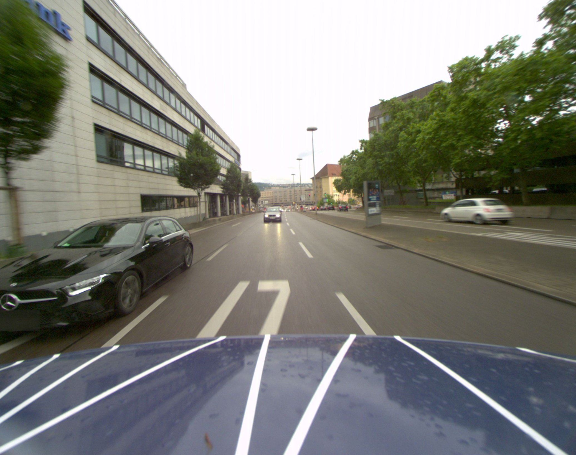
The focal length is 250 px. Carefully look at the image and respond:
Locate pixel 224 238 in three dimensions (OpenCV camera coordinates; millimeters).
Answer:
(-3480, 573, 13334)

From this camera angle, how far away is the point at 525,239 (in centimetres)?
982

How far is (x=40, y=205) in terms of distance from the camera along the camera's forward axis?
10741mm

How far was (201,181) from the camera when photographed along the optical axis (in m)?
20.1

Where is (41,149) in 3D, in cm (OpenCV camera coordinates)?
(-677, -212, 622)

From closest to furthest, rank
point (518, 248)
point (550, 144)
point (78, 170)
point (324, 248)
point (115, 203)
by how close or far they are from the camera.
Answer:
1. point (518, 248)
2. point (324, 248)
3. point (78, 170)
4. point (115, 203)
5. point (550, 144)

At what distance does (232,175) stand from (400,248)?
2960cm

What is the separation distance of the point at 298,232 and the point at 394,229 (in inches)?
201

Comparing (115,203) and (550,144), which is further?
(550,144)

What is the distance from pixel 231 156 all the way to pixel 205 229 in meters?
40.3

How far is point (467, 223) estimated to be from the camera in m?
16.8

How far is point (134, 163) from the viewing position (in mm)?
21391

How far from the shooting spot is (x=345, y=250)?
9.17m

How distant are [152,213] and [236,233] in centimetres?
1019

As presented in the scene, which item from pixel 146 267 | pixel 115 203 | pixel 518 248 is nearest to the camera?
pixel 146 267

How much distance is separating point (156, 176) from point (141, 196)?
325 cm

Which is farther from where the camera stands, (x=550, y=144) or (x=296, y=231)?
(x=550, y=144)

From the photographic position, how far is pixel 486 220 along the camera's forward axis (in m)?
14.5

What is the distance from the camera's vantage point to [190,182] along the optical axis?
19947mm

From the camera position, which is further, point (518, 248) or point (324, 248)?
point (324, 248)

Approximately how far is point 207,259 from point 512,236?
1182 cm

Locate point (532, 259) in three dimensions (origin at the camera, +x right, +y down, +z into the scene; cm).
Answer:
(567, 73, 649)

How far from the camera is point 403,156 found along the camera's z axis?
122ft
